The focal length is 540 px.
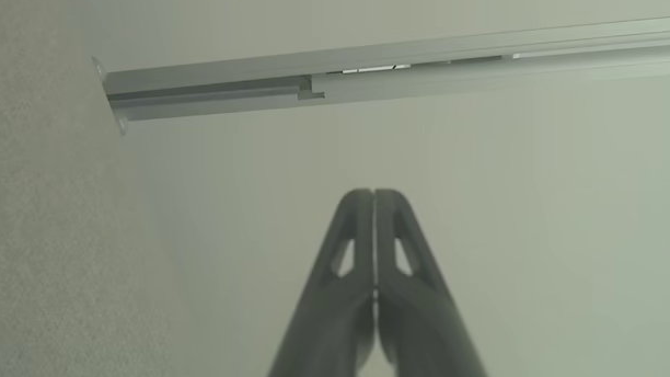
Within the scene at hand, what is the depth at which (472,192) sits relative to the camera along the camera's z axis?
77.3 centimetres

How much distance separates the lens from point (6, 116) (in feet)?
0.87

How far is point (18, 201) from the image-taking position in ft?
0.87

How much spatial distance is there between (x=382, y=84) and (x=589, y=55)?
0.887ft

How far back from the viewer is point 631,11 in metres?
0.62

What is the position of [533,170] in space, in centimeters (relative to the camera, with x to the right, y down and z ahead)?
(28.7, -2.6, 75.2)

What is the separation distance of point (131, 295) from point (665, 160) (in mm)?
726

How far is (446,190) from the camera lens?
77.1 cm

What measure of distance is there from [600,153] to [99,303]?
2.194 ft

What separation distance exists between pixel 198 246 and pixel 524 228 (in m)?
0.49

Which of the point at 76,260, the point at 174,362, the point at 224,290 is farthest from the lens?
the point at 224,290

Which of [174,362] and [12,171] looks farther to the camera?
[174,362]

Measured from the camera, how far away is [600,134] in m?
0.72

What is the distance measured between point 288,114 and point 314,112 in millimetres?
35

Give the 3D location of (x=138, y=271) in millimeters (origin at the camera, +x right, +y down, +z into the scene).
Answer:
(-140, 59, 401)

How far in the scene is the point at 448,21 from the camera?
2.076 feet

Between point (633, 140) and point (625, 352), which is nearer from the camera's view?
point (633, 140)

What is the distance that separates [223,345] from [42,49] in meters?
0.71

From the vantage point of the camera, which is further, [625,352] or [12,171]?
[625,352]

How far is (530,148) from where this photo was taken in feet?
2.41

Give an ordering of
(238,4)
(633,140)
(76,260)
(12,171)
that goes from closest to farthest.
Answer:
(12,171) < (76,260) < (238,4) < (633,140)

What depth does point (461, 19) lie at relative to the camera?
24.85 inches

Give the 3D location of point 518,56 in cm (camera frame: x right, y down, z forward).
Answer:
(23.6, -17.0, 66.7)
